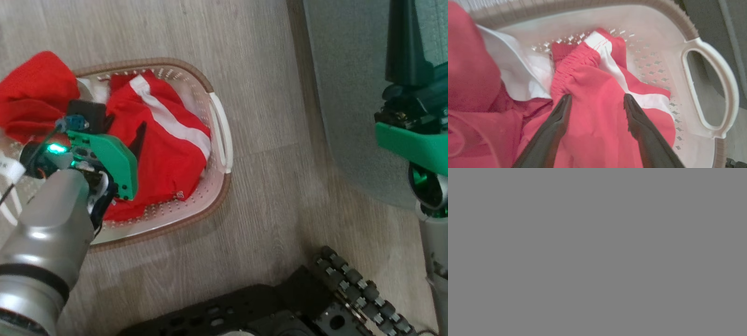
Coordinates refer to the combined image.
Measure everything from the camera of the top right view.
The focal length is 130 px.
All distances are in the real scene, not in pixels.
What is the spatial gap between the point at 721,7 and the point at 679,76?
0.173m

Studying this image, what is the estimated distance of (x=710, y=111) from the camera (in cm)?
38.9

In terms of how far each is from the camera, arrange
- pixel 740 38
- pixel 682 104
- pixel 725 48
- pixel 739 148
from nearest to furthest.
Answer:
pixel 682 104 < pixel 740 38 < pixel 725 48 < pixel 739 148

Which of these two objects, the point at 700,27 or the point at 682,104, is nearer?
the point at 682,104

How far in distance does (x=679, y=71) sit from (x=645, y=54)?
4.7 cm

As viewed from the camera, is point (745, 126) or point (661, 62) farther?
point (745, 126)

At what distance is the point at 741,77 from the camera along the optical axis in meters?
0.225

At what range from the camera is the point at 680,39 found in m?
0.131

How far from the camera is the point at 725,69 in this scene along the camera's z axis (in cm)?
11.2

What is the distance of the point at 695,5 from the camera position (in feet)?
0.799

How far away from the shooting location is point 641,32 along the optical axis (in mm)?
148

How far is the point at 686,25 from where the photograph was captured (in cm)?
11.7

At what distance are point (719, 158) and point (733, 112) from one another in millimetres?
64

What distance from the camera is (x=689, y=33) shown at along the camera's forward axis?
122 millimetres

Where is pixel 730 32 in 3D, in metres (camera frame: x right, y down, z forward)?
(0.231, -0.089, 0.210)

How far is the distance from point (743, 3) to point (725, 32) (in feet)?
0.159

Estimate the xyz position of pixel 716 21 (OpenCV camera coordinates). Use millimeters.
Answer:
(215, -113, 220)
